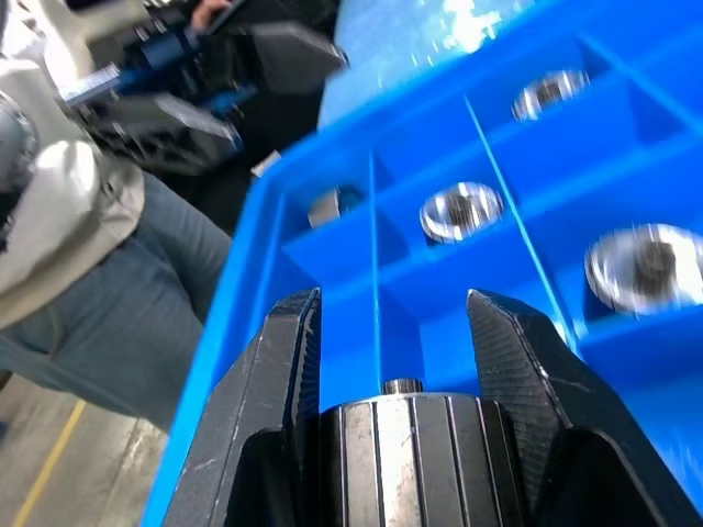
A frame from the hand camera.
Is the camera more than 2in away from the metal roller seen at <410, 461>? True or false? True.
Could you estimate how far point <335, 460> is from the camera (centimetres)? ~6.7cm.
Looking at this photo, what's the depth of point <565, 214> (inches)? ~5.6in.
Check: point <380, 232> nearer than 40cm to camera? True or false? True.
